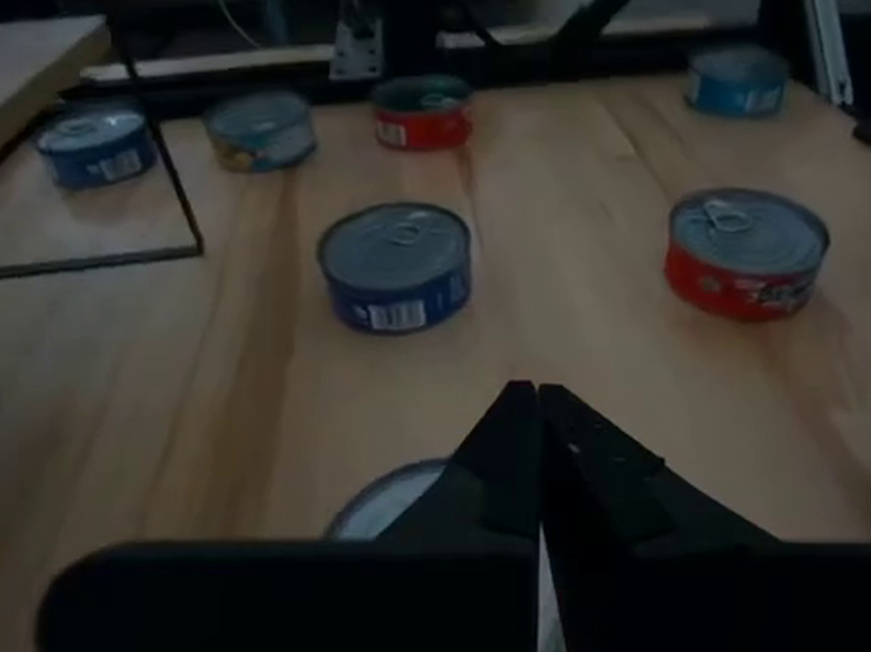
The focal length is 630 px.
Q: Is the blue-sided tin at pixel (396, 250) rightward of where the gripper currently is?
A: no
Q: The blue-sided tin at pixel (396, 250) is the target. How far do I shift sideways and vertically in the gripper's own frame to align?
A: left: 0.062 metres and down: 0.034 metres
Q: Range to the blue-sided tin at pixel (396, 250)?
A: 0.348 metres
